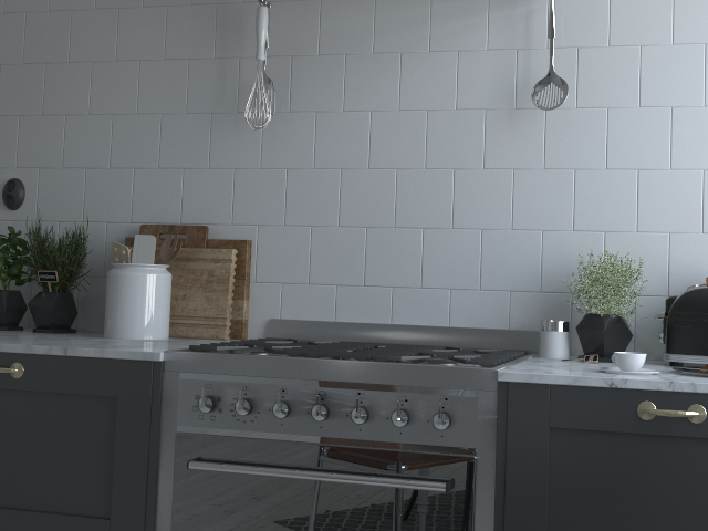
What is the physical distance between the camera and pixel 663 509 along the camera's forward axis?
193 centimetres

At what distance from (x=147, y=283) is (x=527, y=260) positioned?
104 centimetres

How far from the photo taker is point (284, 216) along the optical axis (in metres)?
2.87

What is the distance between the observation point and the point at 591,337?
7.89 ft

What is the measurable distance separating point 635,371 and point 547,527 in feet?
1.23

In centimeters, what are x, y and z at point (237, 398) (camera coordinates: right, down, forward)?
(-26, 30, 224)

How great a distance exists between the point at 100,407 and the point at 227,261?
646 mm

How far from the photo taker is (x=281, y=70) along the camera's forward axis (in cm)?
289

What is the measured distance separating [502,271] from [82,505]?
3.95 ft

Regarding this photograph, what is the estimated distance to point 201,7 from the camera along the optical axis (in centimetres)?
298

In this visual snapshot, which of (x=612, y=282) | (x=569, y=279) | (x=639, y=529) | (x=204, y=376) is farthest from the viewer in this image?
(x=569, y=279)

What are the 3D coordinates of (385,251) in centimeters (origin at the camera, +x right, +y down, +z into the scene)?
(9, -4, 277)

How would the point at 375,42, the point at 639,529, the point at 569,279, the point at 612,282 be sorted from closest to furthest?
the point at 639,529 → the point at 612,282 → the point at 569,279 → the point at 375,42

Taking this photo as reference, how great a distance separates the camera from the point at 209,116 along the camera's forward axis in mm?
2959

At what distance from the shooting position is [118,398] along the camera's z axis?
91.3 inches

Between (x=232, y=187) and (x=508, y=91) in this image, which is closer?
(x=508, y=91)

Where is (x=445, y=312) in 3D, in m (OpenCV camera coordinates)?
(0.25, 0.13, 2.71)

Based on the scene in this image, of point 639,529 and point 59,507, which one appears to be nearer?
point 639,529

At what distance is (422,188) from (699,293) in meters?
0.82

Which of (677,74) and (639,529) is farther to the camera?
(677,74)

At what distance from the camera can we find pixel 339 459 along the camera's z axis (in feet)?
7.05

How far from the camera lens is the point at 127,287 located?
272 cm

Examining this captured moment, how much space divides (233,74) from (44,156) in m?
0.68
